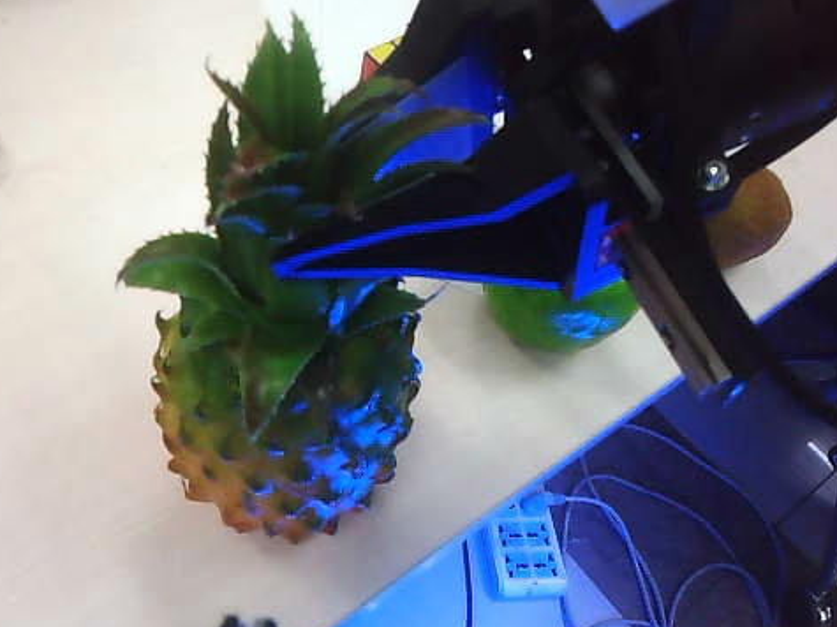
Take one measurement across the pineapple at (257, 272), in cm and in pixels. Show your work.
True size: about 9.1 cm
Edges: (144, 247), (421, 309)
Size in pixels = sqrt((421 - 144)^2 + (309 - 247)^2) = 284 px
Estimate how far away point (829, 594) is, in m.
1.237
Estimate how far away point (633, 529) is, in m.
1.259
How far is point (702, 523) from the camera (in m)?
1.281
